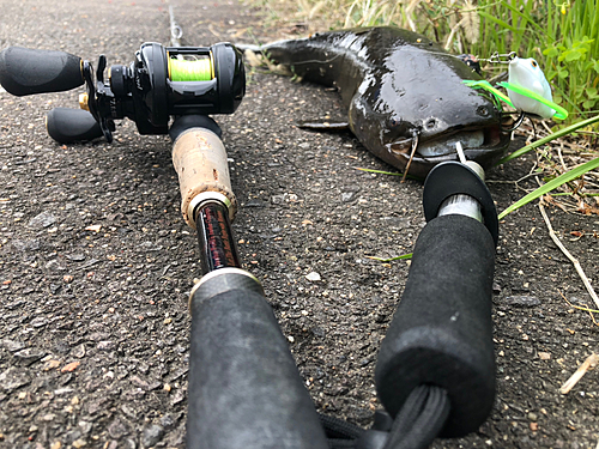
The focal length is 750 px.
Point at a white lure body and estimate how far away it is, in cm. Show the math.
Position in the image: (532, 83)
Edge pixels: (516, 56), (544, 117)
Apparent size = sqrt((544 - 516)^2 + (117 - 56)^2) = 67 px
True size: about 4.2 cm
Distance = focal length * true size / apparent size = 750 * 4.2 / 67 = 47.0 cm
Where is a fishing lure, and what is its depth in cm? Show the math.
Position in the image: (524, 88)
Edge pixels: (488, 60), (567, 116)
Apparent size = sqrt((567 - 488)^2 + (116 - 60)^2) = 97 px
True size: about 6.1 cm
Distance = focal length * true size / apparent size = 750 * 6.1 / 97 = 47.2 cm
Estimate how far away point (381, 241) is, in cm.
50.7
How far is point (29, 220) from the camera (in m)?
0.503
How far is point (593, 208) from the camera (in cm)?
54.1
